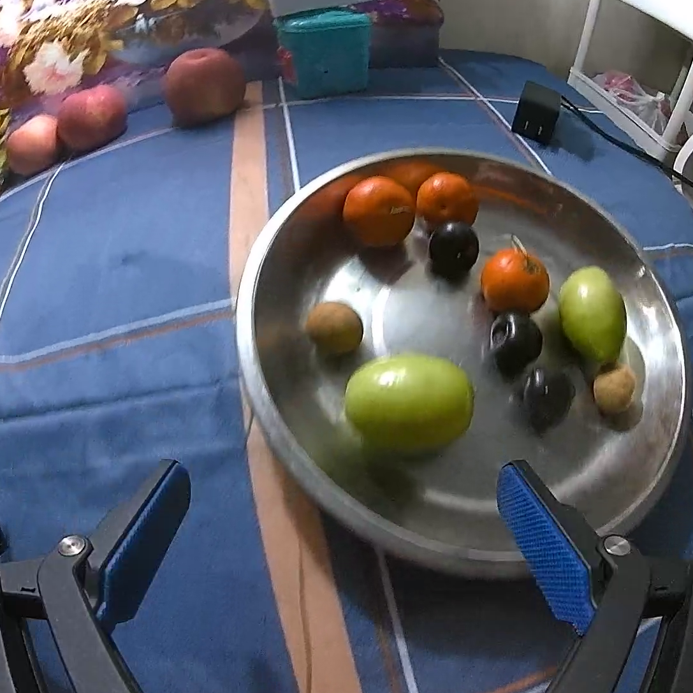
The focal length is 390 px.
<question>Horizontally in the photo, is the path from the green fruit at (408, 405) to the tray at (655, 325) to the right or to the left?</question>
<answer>right</answer>
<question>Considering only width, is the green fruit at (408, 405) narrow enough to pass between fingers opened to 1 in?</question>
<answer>no</answer>
